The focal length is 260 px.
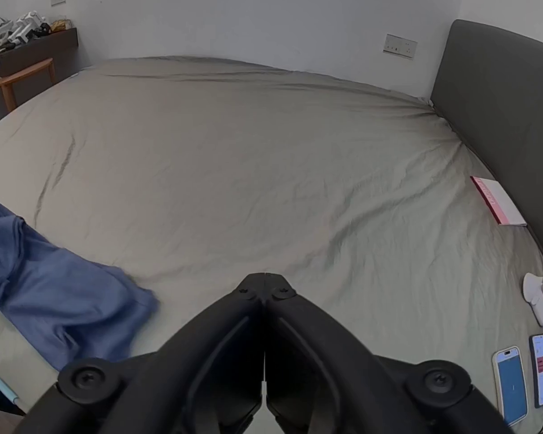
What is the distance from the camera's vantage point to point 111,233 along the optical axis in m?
0.408

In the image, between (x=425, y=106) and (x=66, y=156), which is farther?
(x=425, y=106)

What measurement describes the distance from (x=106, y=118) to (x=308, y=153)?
65.4 centimetres

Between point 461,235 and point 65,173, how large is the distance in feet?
3.126

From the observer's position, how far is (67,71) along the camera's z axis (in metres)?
1.264

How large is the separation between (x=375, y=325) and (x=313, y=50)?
1.250 meters

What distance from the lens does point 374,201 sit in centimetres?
54.3

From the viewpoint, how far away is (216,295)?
0.369m

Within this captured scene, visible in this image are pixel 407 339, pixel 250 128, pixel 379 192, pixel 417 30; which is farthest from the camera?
pixel 417 30

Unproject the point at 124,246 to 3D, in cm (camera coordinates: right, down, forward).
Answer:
(-25.2, 6.0, 39.6)

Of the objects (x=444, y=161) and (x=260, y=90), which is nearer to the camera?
(x=444, y=161)

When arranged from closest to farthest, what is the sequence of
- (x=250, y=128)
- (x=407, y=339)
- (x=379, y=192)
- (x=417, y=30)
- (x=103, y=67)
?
1. (x=407, y=339)
2. (x=379, y=192)
3. (x=250, y=128)
4. (x=417, y=30)
5. (x=103, y=67)

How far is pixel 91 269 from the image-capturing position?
353 mm

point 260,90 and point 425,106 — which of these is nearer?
point 260,90

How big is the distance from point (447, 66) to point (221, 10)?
120.5 centimetres

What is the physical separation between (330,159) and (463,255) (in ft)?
1.323

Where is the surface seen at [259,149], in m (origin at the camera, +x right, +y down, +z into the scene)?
(-0.032, -0.171, 0.633)

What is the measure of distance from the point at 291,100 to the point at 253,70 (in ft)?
1.272

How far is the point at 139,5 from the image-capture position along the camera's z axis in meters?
0.945

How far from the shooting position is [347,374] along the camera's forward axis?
0.055 metres

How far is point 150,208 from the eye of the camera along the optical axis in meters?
0.461

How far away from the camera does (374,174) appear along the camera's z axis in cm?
61.3

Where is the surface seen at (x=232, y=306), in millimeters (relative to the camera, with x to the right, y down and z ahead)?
(-14, 32, 88)
